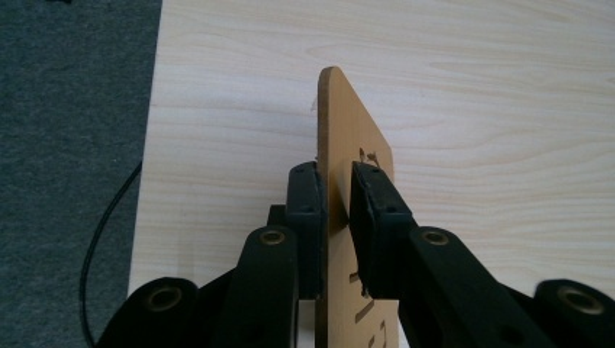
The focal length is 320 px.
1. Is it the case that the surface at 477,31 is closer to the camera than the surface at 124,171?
yep
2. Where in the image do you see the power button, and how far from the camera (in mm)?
This photo doesn't show any power button.
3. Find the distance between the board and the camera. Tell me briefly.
Approximately 110mm.
